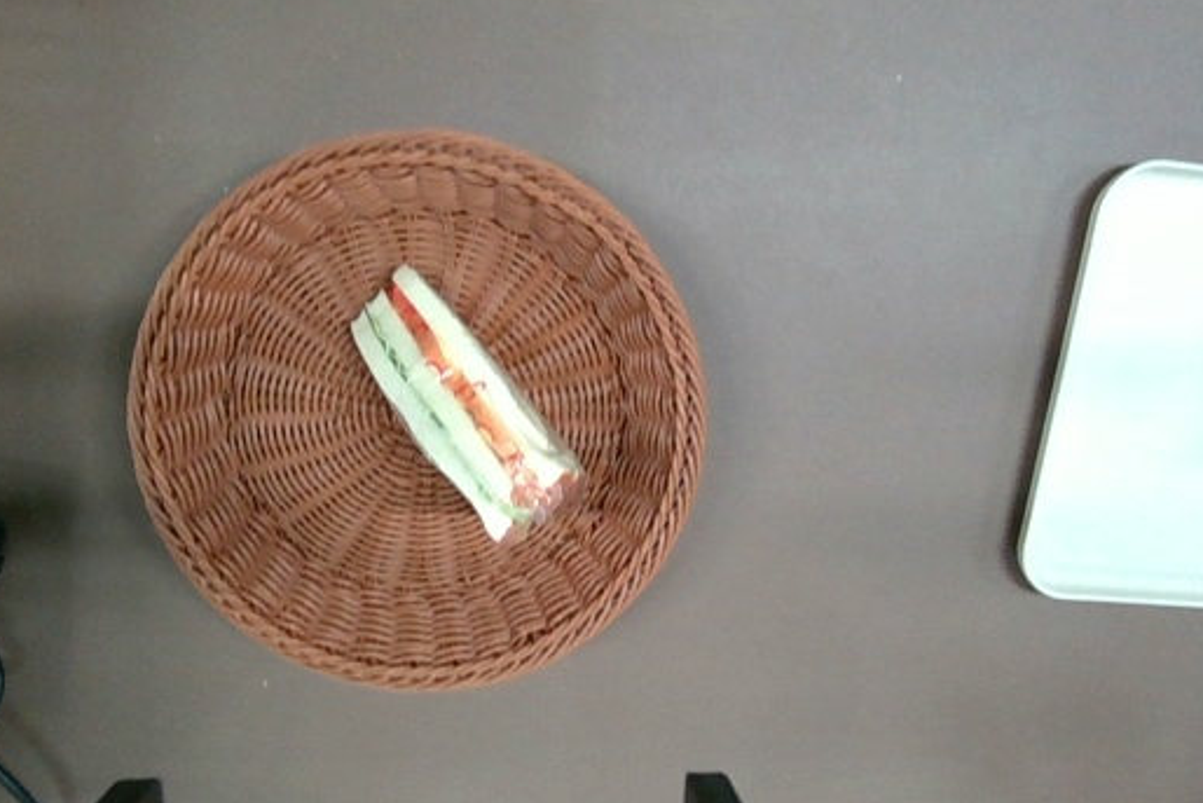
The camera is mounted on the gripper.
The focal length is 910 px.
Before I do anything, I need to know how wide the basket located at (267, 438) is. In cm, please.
29.0 centimeters
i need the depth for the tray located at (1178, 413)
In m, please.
0.551 meters
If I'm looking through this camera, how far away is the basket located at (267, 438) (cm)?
50.3 centimeters
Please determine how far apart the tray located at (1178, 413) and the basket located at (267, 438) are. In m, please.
0.543 meters
